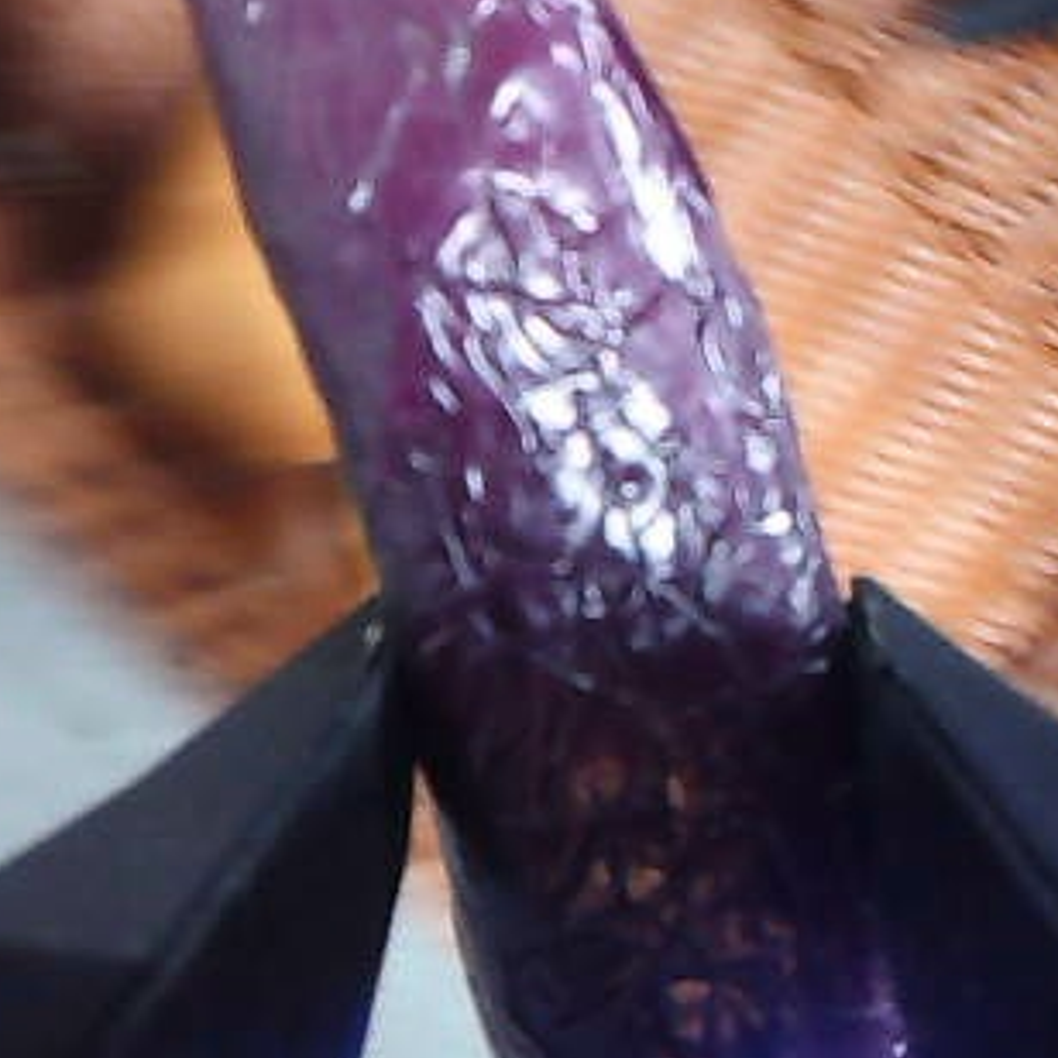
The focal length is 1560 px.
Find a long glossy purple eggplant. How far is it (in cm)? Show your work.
Location: (503, 283)
Endpoints: (315, 373), (725, 246)
Size in the image = √((725 − 315)² + (373 − 246)²) = 429 px
Real size ≈ 3.3 cm
Depth = focal length × real size ÷ size in the image = 1560 × 3.3 ÷ 429 = 12.0 cm
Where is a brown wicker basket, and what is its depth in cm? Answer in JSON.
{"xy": [1052, 283], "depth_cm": 37.4}
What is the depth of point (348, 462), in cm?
12.0
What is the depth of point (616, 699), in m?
0.116
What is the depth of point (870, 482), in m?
0.368
